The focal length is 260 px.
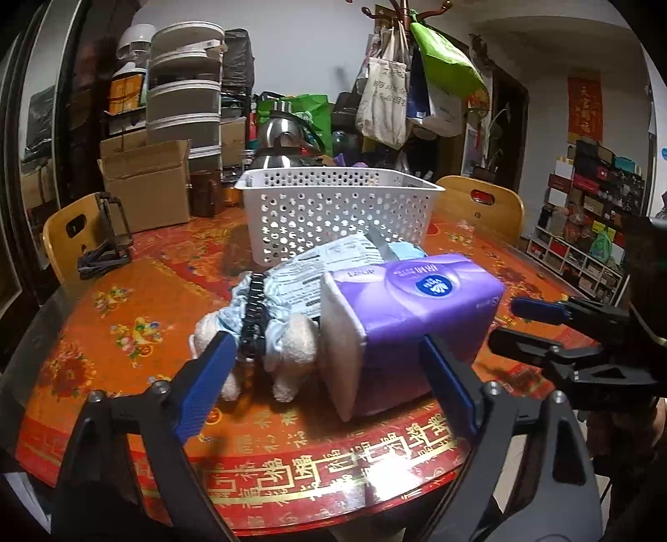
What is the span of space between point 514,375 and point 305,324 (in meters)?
0.221

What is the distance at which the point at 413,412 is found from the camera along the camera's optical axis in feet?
0.567

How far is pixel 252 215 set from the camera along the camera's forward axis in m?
0.314

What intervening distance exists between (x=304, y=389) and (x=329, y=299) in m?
0.098

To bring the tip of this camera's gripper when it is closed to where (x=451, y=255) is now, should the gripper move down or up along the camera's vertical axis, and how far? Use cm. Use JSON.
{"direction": "up", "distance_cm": 4.0}

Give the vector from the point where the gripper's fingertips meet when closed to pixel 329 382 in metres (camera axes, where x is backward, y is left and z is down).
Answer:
(-0.040, -0.002, 0.052)

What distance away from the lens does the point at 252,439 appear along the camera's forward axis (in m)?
0.149

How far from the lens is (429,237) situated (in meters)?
0.505

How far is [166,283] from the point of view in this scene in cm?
31.9

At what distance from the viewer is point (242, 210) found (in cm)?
62.7

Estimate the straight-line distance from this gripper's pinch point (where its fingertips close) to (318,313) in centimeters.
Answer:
9.1

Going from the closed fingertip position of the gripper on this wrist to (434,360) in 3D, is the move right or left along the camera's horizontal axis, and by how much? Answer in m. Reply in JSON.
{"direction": "right", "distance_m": 0.045}

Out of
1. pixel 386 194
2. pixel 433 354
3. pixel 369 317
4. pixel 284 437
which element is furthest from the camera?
pixel 386 194

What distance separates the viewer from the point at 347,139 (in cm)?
129.1

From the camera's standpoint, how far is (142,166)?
1.412ft

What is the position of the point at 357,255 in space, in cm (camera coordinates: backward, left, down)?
(-27.1, -3.3, -0.8)

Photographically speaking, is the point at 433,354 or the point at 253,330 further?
the point at 253,330

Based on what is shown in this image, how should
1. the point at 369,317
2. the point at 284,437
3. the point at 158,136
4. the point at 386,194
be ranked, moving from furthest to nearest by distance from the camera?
1. the point at 158,136
2. the point at 386,194
3. the point at 284,437
4. the point at 369,317

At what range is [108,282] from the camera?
1.000 feet

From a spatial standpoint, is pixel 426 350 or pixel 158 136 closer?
pixel 426 350

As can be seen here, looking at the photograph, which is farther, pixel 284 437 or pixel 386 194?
pixel 386 194

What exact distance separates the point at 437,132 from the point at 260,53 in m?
1.156

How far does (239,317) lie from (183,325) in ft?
0.423

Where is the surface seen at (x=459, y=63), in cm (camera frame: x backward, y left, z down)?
(-61.9, -48.3, -72.4)

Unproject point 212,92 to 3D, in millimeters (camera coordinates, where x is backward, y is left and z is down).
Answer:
(-559, 325, -486)

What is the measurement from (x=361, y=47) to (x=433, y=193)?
1696 mm

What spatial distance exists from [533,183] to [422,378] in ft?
11.239
